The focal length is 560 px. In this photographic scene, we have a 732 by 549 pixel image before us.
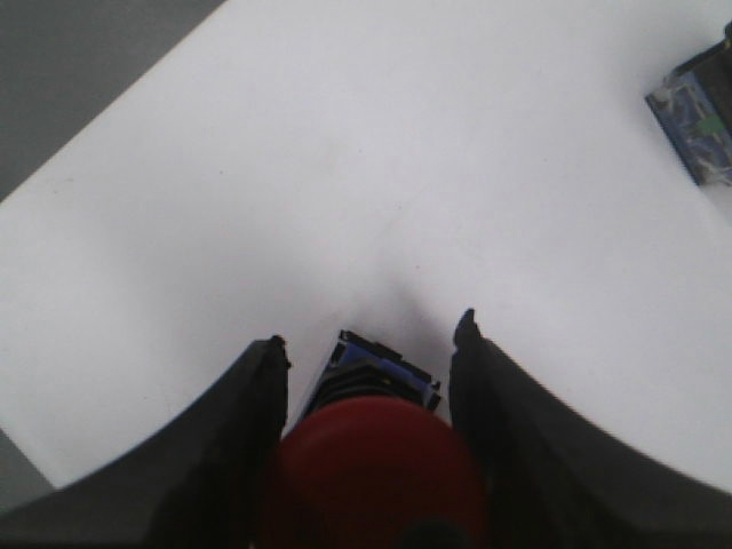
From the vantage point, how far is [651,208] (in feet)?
0.57

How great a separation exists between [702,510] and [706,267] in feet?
0.43

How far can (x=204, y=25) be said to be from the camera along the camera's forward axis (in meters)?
0.17

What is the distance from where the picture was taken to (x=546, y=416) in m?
0.09

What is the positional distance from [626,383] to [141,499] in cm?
15.0

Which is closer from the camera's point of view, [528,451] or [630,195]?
[528,451]

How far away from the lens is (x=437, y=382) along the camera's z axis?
170mm

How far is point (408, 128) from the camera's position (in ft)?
0.57

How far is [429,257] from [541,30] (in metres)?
0.08

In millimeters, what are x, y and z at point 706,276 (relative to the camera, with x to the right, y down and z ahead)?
(104, 8, 174)

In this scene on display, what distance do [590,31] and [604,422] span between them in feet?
0.39

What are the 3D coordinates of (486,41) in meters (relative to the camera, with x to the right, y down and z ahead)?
(0.037, -0.064, 0.174)

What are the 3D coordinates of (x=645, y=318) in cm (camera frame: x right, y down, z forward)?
(8.5, 2.1, 17.3)

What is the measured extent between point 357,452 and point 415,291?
0.08 m

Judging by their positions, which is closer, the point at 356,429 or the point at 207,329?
the point at 356,429

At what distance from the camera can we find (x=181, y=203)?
0.17m

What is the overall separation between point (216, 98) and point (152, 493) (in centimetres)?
13.0

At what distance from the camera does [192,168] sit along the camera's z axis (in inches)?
6.76

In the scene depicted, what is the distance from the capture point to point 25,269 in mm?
170

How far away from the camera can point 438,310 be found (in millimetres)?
172
